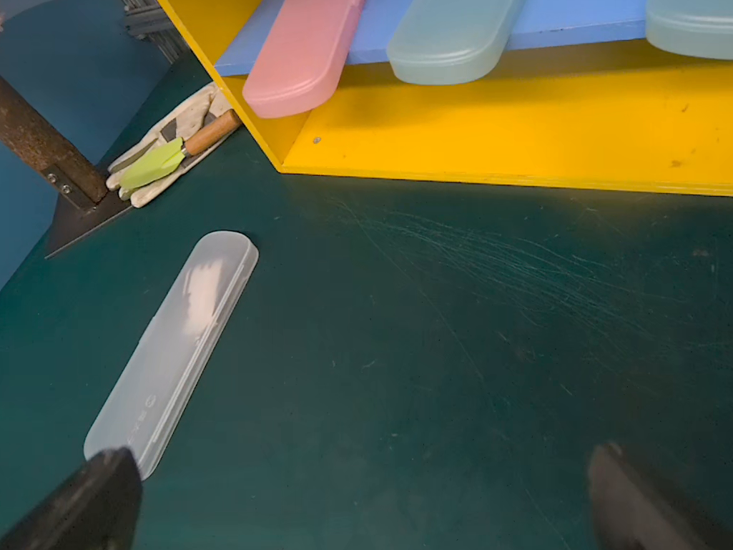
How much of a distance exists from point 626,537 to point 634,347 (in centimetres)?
27.3

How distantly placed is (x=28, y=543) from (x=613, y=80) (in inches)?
19.49

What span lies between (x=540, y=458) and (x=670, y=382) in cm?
9.0

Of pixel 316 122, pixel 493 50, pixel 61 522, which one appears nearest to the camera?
pixel 61 522

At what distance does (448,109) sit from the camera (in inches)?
19.35

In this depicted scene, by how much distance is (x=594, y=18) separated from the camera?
0.282 m

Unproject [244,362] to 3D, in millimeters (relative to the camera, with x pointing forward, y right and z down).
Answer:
(433, -108, 69)

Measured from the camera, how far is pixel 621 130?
0.401m

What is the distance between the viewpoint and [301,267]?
18.39 inches

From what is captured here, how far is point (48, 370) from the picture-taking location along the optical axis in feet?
1.746

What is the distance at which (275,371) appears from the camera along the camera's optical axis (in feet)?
1.364

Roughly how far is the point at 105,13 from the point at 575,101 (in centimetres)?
72.4

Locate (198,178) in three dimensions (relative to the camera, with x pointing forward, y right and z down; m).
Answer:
(0.616, -0.221, -0.121)

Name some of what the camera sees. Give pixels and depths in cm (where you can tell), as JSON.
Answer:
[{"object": "shelf", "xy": [596, 144], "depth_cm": 40.4}, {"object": "green floor", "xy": [485, 360], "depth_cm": 35.8}, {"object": "clear pencil case", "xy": [171, 352]}]

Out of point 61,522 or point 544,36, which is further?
point 544,36

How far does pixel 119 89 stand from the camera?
2.500 ft

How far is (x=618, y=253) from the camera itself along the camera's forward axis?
1.187ft

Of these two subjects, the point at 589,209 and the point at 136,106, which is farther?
the point at 136,106
